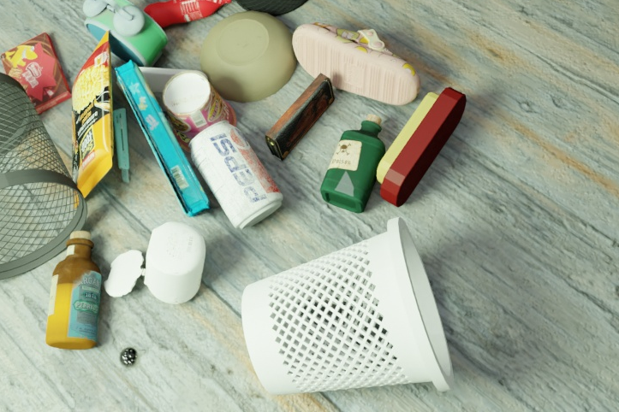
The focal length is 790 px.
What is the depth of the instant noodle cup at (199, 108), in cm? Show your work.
Edge pixels: (181, 71), (207, 128)
True size ~ 9.0 cm
Apparent size = sqrt((207 - 181)**2 + (128 - 71)**2) = 63 px
Distance = focal length * true size / apparent size = 790 * 9.0 / 63 = 112.9 cm
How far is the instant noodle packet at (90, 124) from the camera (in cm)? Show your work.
Edge pixels: (108, 32), (85, 196)
True size ~ 24.6 cm
Apparent size = sqrt((108 - 85)**2 + (196 - 32)**2) = 166 px
Distance = focal length * true size / apparent size = 790 * 24.6 / 166 = 117.1 cm
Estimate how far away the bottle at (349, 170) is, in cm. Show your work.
Edge pixels: (374, 114), (339, 207)
True size ~ 13.4 cm
Apparent size = sqrt((374 - 339)**2 + (207 - 114)**2) = 99 px
Distance = focal length * true size / apparent size = 790 * 13.4 / 99 = 106.9 cm
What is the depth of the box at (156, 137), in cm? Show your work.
Edge pixels: (122, 64), (200, 212)
True size ~ 23.3 cm
Apparent size = sqrt((200 - 122)**2 + (212 - 64)**2) = 167 px
Distance = focal length * true size / apparent size = 790 * 23.3 / 167 = 110.2 cm
